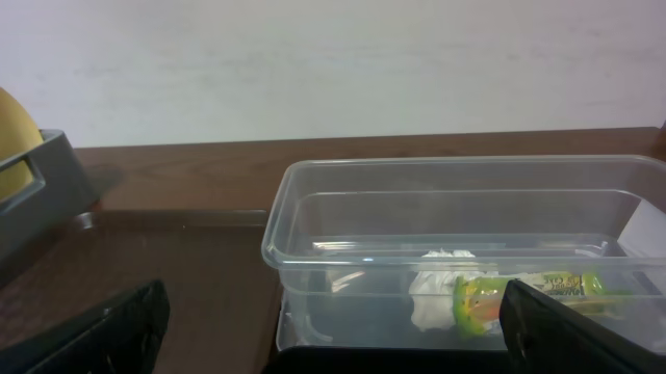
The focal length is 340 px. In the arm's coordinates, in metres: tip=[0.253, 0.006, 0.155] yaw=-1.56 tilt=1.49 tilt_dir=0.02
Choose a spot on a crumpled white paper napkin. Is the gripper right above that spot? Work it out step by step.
Crumpled white paper napkin: pixel (437, 286)
Where the gripper would land: below the picture
Error right in the picture ≈ 0.069 m
Error up in the picture ≈ 0.119 m
Picture right, in the arm's axes = (cos(yaw), sin(yaw)) = (cos(-1.56), sin(-1.56)) = (0.011, -1.000)
Picture up, in the arm's axes = (-sin(yaw), cos(yaw)) = (1.000, 0.011)
Move = error right × picture right + error up × picture up = 0.069 × (0.011, -1.000) + 0.119 × (1.000, 0.011) = (0.120, -0.068) m
Target = tip + move = (0.253, 0.006) + (0.120, -0.068) = (0.373, -0.062) m
Distance to move = √(0.120² + (-0.068)²) = 0.138 m
Lined up (within 0.02 m)? 0.138 ≥ 0.02, so no
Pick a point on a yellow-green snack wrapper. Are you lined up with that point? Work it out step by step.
Yellow-green snack wrapper: pixel (479, 300)
Where the gripper would land: below the picture
Error right in the picture ≈ 0.099 m
Error up in the picture ≈ 0.113 m
Picture right, in the arm's axes = (cos(yaw), sin(yaw)) = (cos(-1.56), sin(-1.56)) = (0.011, -1.000)
Picture up, in the arm's axes = (-sin(yaw), cos(yaw)) = (1.000, 0.011)
Move = error right × picture right + error up × picture up = 0.099 × (0.011, -1.000) + 0.113 × (1.000, 0.011) = (0.114, -0.098) m
Target = tip + move = (0.253, 0.006) + (0.114, -0.098) = (0.367, -0.092) m
Distance to move = √(0.114² + (-0.098)²) = 0.150 m
Lined up (within 0.02 m)? 0.150 ≥ 0.02, so no
